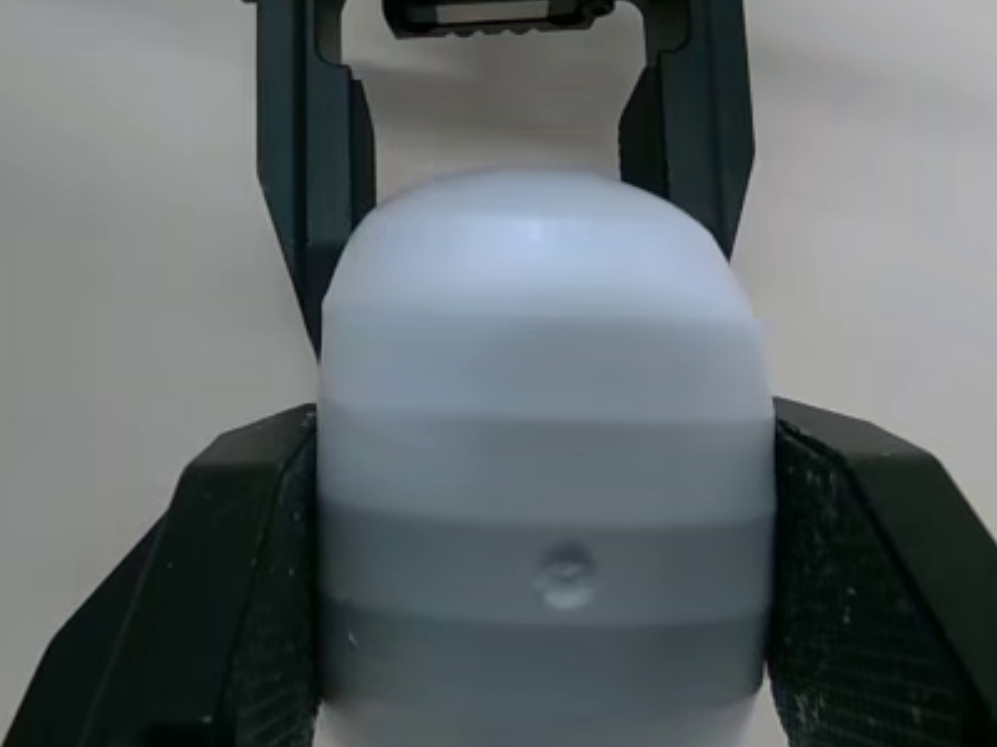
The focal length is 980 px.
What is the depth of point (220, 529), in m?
0.069
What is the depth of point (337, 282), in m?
0.094
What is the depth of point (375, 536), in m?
0.081
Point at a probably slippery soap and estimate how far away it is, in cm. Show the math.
Pixel: (547, 402)
Edges: (322, 514), (771, 514)
Apparent span = 771 - 322 = 449 px
Real span ≈ 3.9 cm
Distance = focal length * real span / apparent span = 980 * 3.9 / 449 = 8.5 cm
